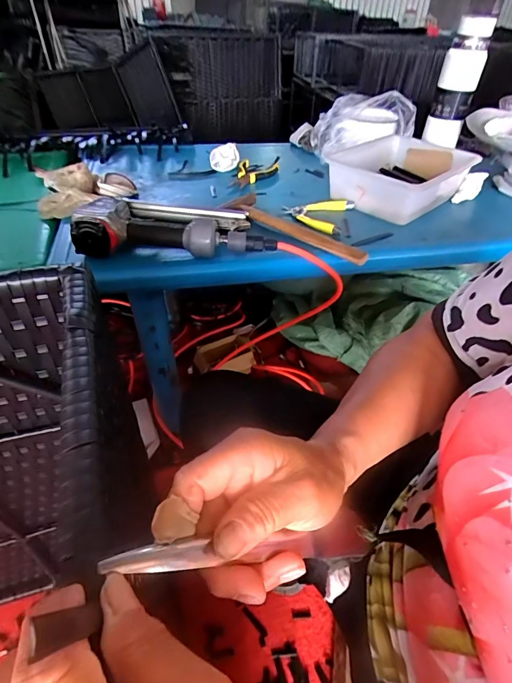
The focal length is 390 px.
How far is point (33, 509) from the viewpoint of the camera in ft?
1.745

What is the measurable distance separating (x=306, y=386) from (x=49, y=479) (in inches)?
27.35

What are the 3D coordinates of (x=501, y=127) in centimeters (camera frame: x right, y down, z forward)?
(51.0, -44.3, 80.3)

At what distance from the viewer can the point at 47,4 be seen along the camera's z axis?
1511 mm

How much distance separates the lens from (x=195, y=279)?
56.9 centimetres

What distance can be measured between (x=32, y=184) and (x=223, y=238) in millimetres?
490

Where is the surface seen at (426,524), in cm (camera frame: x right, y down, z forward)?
(12.3, 13.2, 28.0)

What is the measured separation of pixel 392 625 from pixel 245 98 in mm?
2192

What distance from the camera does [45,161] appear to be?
36.00 inches

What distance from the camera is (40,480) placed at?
49.4 cm

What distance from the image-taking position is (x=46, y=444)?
451mm

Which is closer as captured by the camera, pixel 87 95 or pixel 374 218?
pixel 374 218

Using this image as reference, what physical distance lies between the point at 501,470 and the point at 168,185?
0.751 m

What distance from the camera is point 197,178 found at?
80.9cm

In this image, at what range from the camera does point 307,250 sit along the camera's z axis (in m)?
0.584

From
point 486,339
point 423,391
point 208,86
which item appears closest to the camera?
point 486,339

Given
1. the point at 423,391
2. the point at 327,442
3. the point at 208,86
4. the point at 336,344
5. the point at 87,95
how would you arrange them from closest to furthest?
the point at 327,442 → the point at 423,391 → the point at 336,344 → the point at 87,95 → the point at 208,86

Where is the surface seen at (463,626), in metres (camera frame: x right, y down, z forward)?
(0.119, 0.164, 0.222)

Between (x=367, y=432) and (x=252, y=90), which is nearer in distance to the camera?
(x=367, y=432)

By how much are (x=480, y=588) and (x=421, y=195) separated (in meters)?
0.620

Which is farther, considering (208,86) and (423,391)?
(208,86)

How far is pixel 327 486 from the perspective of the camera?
0.676ft

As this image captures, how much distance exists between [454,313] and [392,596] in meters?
0.216
